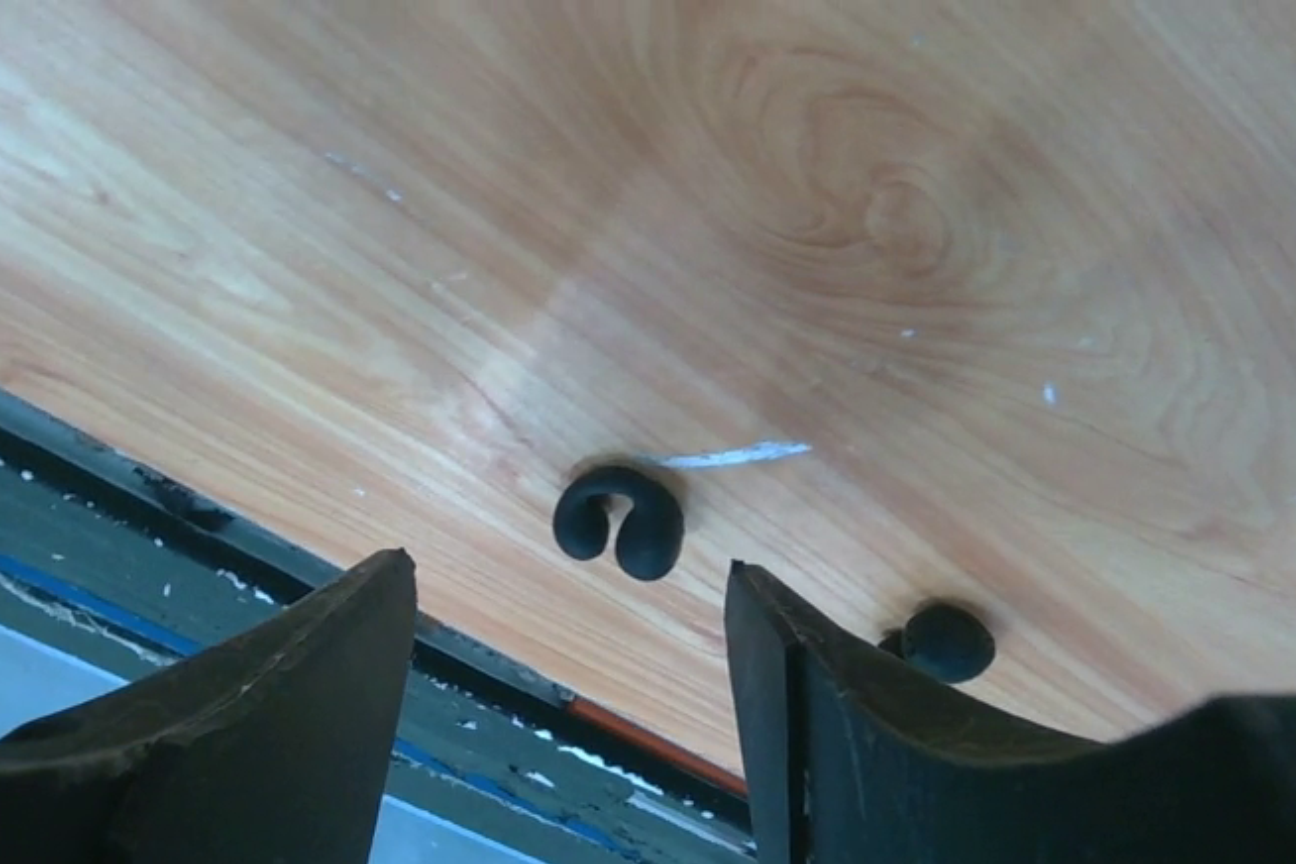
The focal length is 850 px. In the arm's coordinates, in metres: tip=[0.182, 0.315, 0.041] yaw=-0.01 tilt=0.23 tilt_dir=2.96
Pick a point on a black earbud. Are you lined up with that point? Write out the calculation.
Black earbud: at (652, 526)
Spot straight below the gripper: (599, 466)
Error right in the picture ≈ 0.012 m
Error up in the picture ≈ -0.007 m
Picture right, in the arm's axes = (cos(yaw), sin(yaw)) = (cos(-0.01), sin(-0.01)) = (1.000, -0.010)
Picture up, in the arm's axes = (-sin(yaw), cos(yaw)) = (0.010, 1.000)
Move = error right · picture right + error up · picture up = 0.012 · (1.000, -0.010) + (-0.007) · (0.010, 1.000) = (0.012, -0.007) m
Target = tip + move = (0.182, 0.315) + (0.012, -0.007) = (0.194, 0.308) m
Length of the move = √(0.012² + (-0.007)²) = 0.014 m
Lined up (within 0.02 m)? 0.014 < 0.02, so yes
